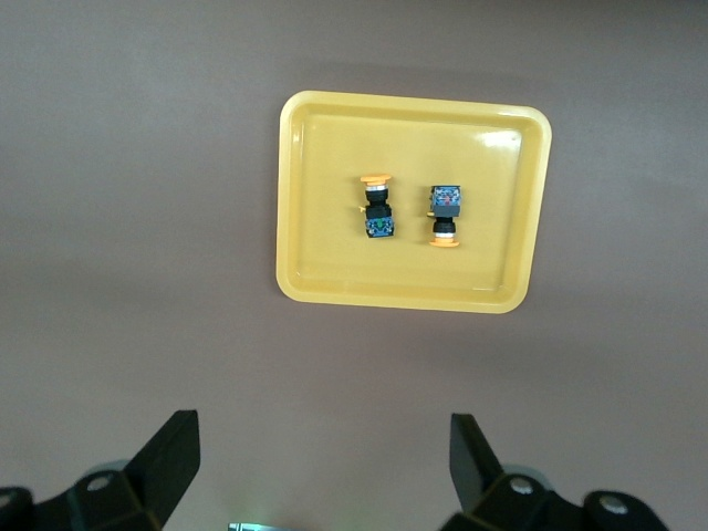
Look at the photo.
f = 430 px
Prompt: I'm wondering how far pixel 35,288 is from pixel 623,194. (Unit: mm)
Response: 811 mm

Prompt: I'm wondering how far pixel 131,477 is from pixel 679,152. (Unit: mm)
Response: 686 mm

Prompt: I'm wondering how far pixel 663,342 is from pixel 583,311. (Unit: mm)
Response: 131 mm

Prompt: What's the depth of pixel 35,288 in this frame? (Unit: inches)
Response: 23.2 in

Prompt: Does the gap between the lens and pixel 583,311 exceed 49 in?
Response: nope

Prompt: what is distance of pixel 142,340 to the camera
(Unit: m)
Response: 0.607 m

